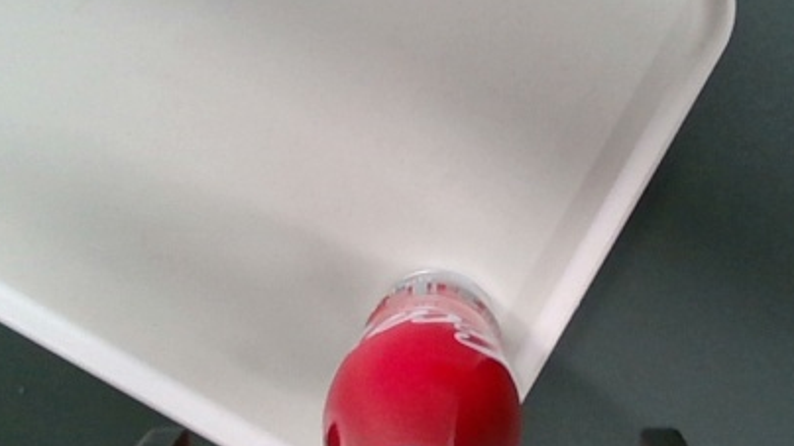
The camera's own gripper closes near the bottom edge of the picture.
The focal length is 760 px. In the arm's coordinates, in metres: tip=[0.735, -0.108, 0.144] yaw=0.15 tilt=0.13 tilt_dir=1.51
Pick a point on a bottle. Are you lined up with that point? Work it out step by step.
Bottle: pixel (423, 401)
Where the gripper would land: (407, 441)
Gap right in the picture ≈ 0.003 m
Gap up in the picture ≈ 0.004 m
Picture right, in the arm's axes = (cos(yaw), sin(yaw)) = (cos(0.15), sin(0.15)) = (0.989, 0.149)
Picture up, in the arm's axes = (-sin(yaw), cos(yaw)) = (-0.149, 0.989)
Move = gap right × picture right + gap up × picture up = 0.003 × (0.989, 0.149) + 0.004 × (-0.149, 0.989) = (0.002, 0.004) m
New position = tip + move = (0.735, -0.108) + (0.002, 0.004) = (0.737, -0.104) m
Distance to move = √(0.002² + 0.004²) = 0.004 m
Lined up (within 0.02 m)? 0.004 < 0.02, so yes
